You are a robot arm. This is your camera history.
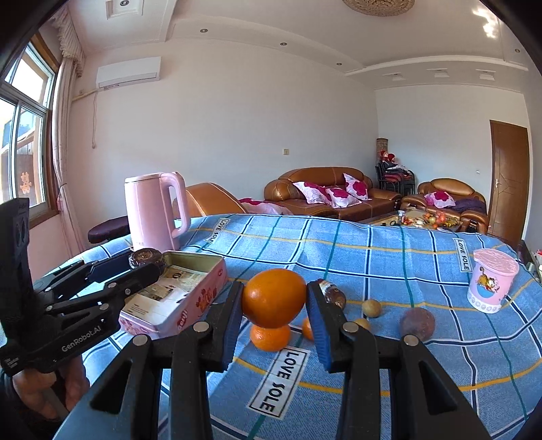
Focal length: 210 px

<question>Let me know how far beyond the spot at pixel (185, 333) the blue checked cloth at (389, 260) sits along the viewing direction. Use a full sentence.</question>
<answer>Taking the spot at pixel (185, 333) as the reference, the blue checked cloth at (389, 260) is farther away by 11.9 inches.</answer>
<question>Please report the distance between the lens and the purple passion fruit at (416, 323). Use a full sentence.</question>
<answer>The purple passion fruit at (416, 323) sits 7.2 inches from the camera.</answer>
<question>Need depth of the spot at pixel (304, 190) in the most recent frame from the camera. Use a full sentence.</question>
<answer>The spot at pixel (304, 190) in the most recent frame sits 95.3 inches from the camera.</answer>
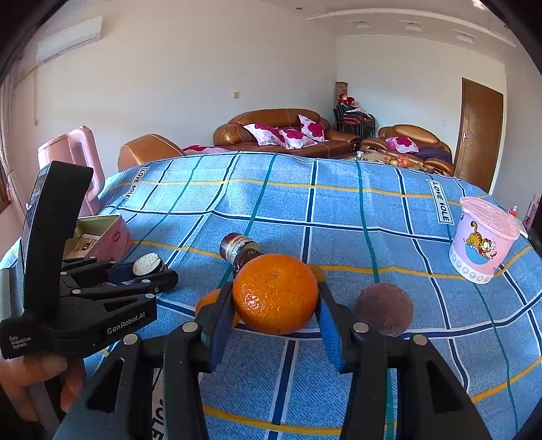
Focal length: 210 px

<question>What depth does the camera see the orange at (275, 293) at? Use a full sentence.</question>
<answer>The estimated depth of the orange at (275, 293) from the camera is 3.9 inches.</answer>
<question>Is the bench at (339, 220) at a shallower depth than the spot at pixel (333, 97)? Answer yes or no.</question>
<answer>yes</answer>
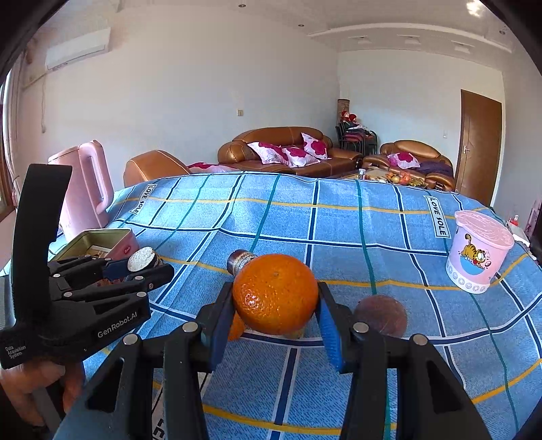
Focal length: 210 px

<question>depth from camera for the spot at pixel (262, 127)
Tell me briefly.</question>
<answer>The depth of the spot at pixel (262, 127) is 107.5 inches.</answer>
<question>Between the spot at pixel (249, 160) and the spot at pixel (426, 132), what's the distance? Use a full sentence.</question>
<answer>Measured point to point, the spot at pixel (249, 160) and the spot at pixel (426, 132) are 126.3 inches apart.</answer>
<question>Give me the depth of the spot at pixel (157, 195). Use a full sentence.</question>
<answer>The spot at pixel (157, 195) appears at a camera distance of 16.4 inches.</answer>
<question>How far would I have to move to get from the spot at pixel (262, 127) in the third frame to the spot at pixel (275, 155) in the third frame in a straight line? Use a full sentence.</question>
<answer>The estimated distance from the spot at pixel (275, 155) in the third frame to the spot at pixel (262, 127) in the third frame is 35.2 inches.</answer>
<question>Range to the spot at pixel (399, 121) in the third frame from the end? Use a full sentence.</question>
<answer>The spot at pixel (399, 121) in the third frame from the end is at a depth of 128.9 inches.</answer>
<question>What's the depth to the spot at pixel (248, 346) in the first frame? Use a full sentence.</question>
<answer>The spot at pixel (248, 346) in the first frame sits 8.7 inches from the camera.</answer>
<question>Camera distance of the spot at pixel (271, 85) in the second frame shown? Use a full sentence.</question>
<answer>The camera is separated from the spot at pixel (271, 85) in the second frame shown by 98.9 inches.</answer>
